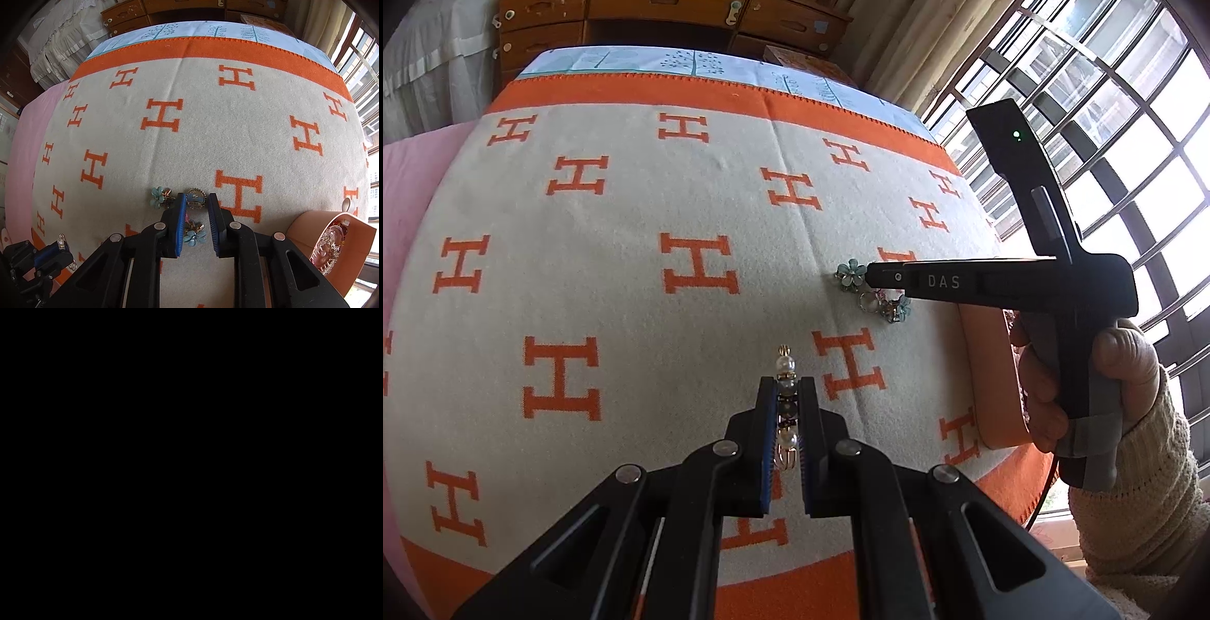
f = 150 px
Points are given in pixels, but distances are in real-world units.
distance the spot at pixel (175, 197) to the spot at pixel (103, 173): 3.7 inches
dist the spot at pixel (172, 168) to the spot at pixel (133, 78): 6.4 inches
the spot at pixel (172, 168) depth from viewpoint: 5.6 inches
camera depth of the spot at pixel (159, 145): 5.9 inches
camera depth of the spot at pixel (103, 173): 5.9 inches
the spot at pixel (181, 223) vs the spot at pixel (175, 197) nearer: the spot at pixel (181, 223)
